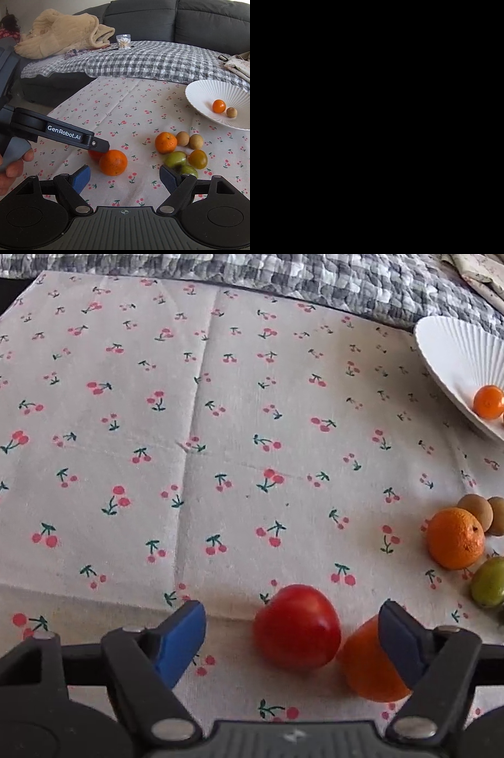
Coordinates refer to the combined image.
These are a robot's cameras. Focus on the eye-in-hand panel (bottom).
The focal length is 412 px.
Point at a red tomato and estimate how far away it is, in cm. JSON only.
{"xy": [297, 627], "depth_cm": 16.3}
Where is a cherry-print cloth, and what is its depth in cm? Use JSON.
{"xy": [189, 450], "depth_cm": 23.4}
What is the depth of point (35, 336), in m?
0.254
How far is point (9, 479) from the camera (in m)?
0.185
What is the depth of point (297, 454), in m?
0.260
